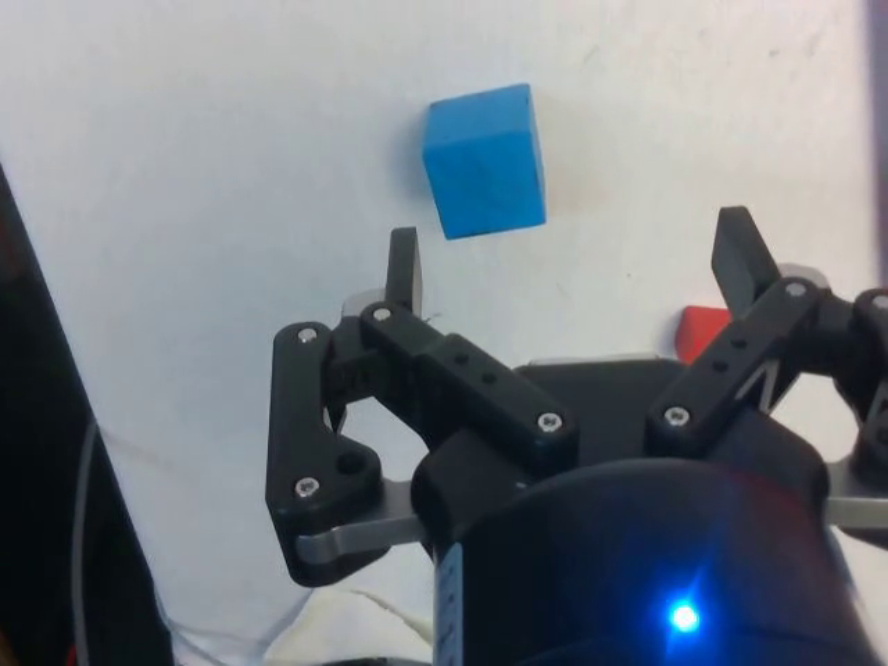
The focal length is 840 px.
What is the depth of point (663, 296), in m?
0.475
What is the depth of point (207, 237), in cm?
47.5
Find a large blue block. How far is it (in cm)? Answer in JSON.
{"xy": [480, 160], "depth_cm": 37.4}
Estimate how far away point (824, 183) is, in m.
0.424
